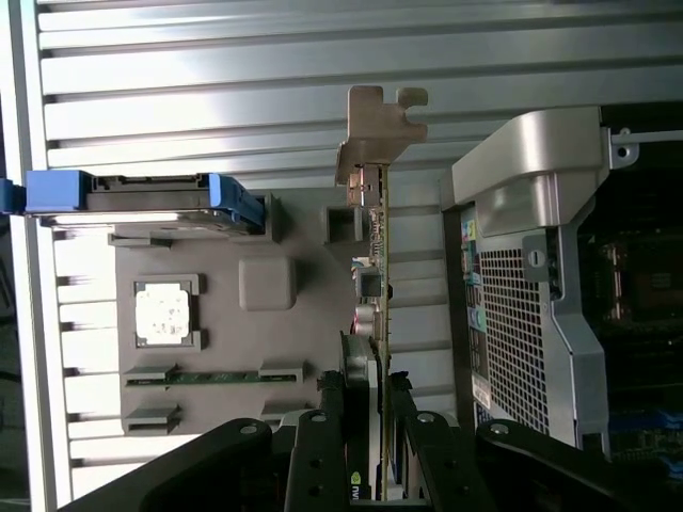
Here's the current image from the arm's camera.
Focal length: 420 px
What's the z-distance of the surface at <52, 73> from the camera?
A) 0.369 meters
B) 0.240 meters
A) 0.369 meters
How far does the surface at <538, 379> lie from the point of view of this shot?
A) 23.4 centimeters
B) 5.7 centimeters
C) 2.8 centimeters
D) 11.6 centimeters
A) 23.4 centimeters
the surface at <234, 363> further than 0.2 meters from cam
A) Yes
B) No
A) Yes
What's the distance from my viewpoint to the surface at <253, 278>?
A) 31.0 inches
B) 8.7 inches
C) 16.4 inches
B) 8.7 inches
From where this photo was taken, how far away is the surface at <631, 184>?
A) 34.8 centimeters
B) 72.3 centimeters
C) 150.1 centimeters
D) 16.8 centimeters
A) 34.8 centimeters
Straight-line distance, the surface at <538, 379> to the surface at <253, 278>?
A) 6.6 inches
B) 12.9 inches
A) 6.6 inches
